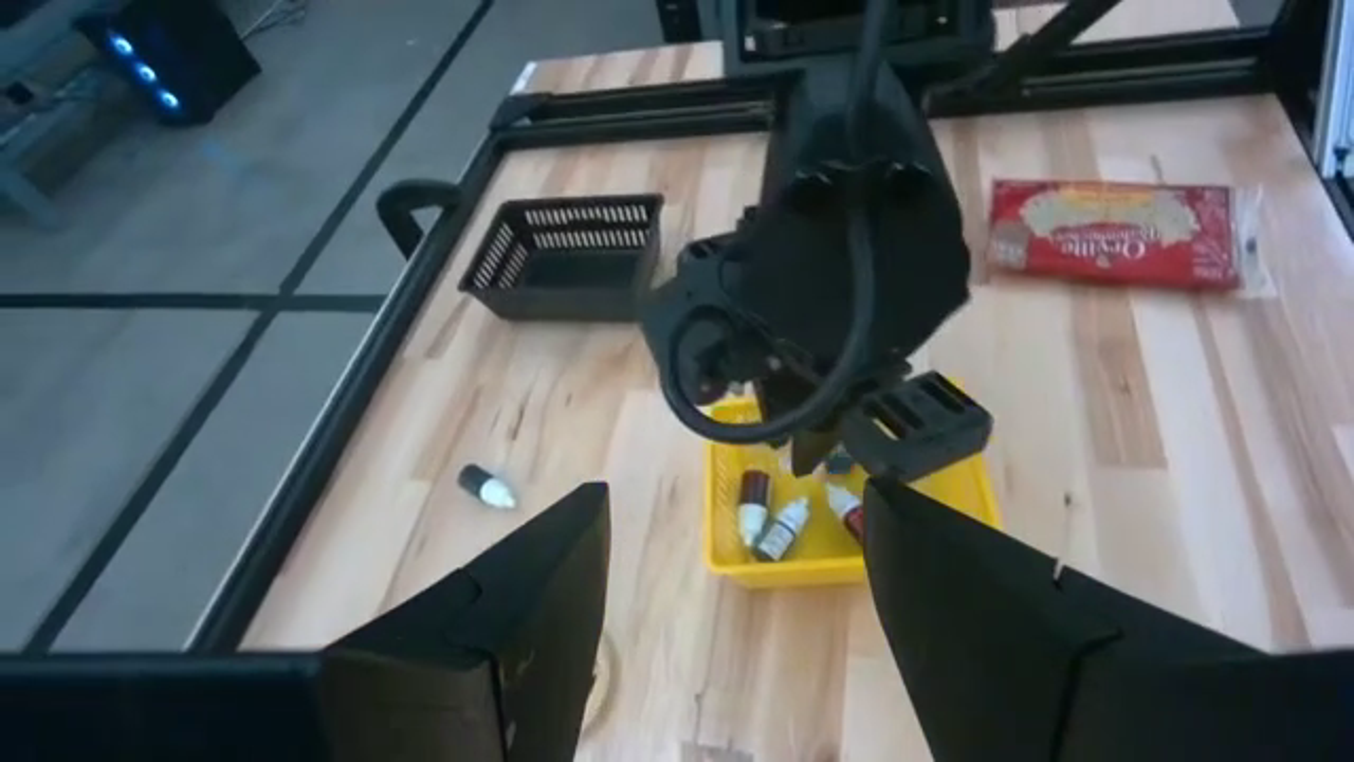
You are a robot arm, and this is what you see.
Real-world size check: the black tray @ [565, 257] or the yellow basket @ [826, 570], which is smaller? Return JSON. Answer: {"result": "yellow basket"}
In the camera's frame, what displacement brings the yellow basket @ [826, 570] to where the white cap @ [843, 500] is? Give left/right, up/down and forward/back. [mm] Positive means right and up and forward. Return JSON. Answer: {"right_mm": 22, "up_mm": 28, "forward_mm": 57}
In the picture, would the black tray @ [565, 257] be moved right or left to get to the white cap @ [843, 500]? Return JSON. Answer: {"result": "right"}
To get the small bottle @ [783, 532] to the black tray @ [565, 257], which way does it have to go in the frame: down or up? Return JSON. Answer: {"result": "up"}
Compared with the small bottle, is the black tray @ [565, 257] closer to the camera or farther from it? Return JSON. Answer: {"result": "farther"}
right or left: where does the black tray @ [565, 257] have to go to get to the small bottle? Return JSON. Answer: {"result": "right"}
